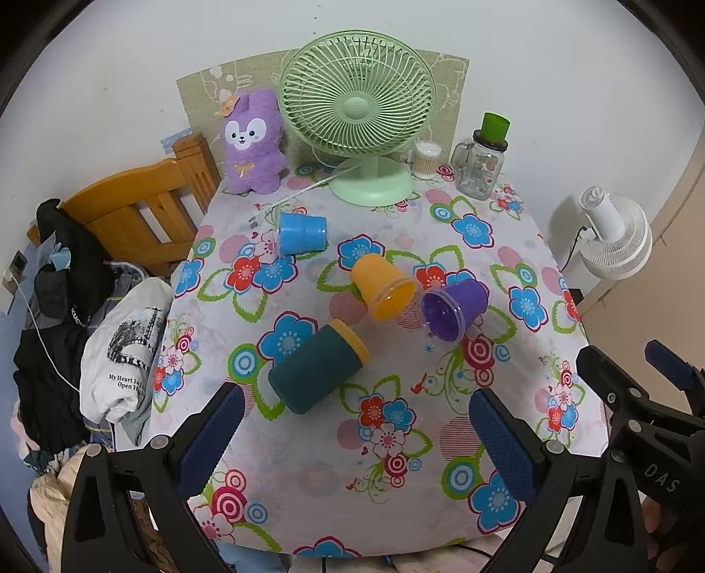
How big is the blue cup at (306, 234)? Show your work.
True span ≈ 7.2 cm
Endpoints: (278, 234), (326, 235)
Span in pixels = √((326 - 278)² + (235 - 234)²) = 48 px
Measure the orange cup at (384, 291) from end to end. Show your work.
True span ≈ 8.9 cm
Endpoints: (352, 268), (405, 307)
Span in pixels = √((405 - 352)² + (307 - 268)²) = 66 px
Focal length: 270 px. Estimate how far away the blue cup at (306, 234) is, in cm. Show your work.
Distance = focal length × true span / span in pixels = 270 × 7.2 / 48 = 40.5 cm
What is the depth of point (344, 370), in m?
0.288
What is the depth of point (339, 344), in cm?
29.2
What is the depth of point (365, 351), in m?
0.298
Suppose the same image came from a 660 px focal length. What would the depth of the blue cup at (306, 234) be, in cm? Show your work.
Distance = focal length × true span / span in pixels = 660 × 7.2 / 48 = 99.0 cm
